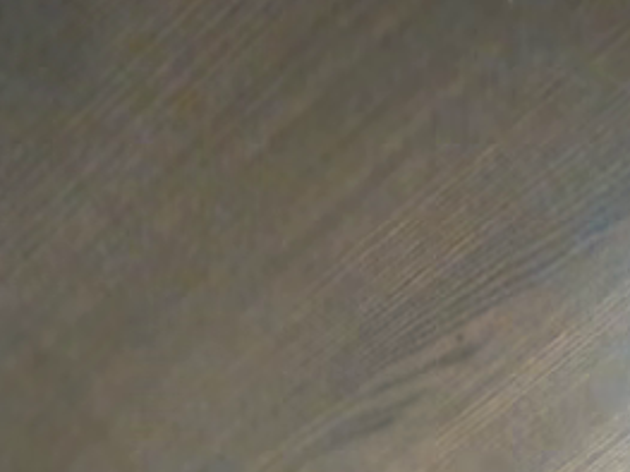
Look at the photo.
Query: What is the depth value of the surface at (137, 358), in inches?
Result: 15.0
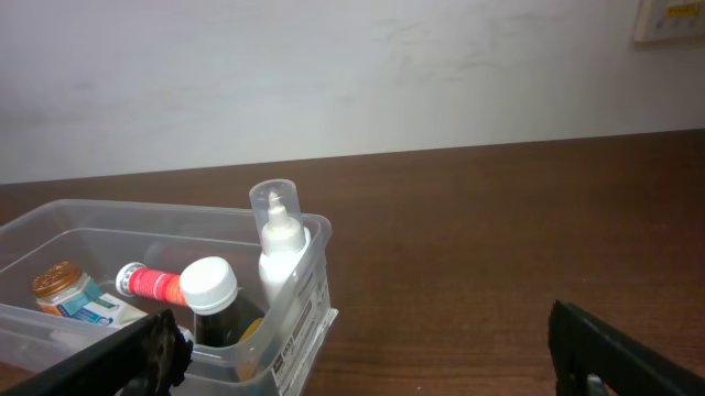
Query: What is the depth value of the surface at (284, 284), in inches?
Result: 8.4
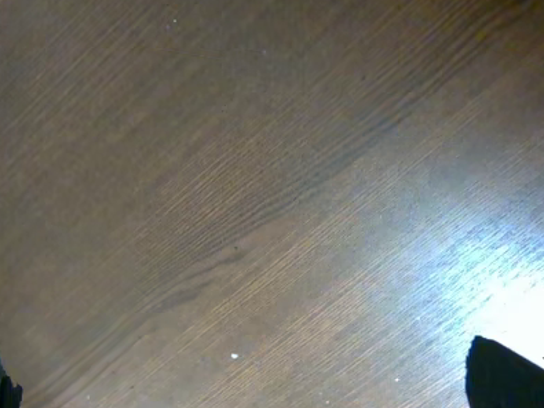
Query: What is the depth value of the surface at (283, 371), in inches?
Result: 14.5
